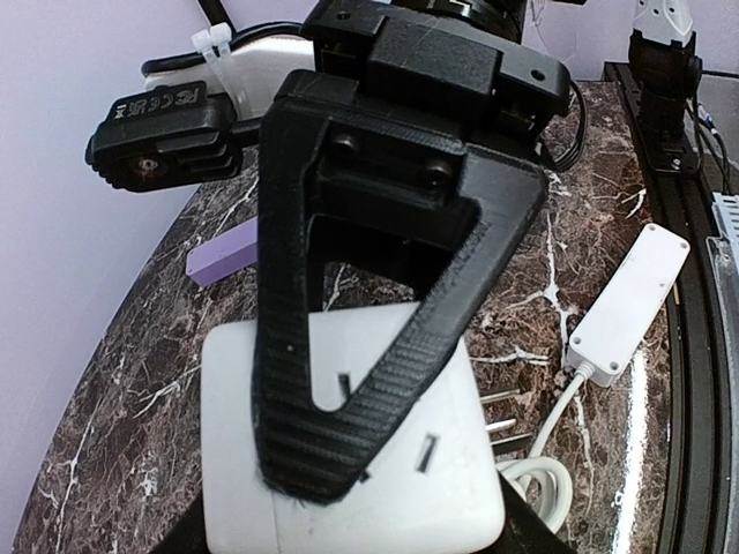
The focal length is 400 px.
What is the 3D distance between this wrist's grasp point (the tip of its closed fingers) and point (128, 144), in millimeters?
135

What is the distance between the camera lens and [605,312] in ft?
0.889

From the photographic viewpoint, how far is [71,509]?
13.65 inches

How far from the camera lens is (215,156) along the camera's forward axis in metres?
0.135

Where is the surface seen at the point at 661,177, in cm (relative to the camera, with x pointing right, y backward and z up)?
(34.9, -35.6, 11.7)

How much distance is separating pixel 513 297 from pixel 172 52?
0.729 meters

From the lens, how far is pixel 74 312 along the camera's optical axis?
504 mm

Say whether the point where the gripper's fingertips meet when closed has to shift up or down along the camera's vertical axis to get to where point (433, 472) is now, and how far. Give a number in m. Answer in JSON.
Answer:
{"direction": "up", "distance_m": 0.019}

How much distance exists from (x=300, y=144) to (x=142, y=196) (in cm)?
64.5

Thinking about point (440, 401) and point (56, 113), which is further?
point (56, 113)

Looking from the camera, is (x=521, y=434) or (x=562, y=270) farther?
(x=562, y=270)

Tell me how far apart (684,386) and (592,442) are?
0.094 metres

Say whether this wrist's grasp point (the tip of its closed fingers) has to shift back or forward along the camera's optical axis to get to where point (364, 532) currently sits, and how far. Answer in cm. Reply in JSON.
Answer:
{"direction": "back", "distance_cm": 3.4}

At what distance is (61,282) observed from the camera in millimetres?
484

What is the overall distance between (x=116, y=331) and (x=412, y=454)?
0.586 meters

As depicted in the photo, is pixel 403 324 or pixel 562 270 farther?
pixel 562 270

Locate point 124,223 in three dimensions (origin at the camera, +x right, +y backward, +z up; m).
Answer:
(-0.394, -0.580, 0.092)

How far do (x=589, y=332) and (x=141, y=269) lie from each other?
65.5cm

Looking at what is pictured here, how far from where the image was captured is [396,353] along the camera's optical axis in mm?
72

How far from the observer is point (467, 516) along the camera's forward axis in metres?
0.060

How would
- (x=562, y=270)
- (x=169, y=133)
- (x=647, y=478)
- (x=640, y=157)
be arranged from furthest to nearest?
(x=640, y=157), (x=562, y=270), (x=647, y=478), (x=169, y=133)

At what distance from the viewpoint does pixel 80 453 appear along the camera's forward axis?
0.396m

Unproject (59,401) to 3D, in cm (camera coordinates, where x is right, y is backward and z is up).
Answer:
(-46.6, -47.2, -19.1)

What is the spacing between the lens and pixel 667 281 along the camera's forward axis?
0.261 metres

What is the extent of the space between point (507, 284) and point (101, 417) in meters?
0.514

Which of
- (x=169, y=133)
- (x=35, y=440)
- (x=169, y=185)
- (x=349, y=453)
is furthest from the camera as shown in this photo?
(x=35, y=440)

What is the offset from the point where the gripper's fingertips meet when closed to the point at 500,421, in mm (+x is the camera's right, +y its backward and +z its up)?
(107, -190, -58)
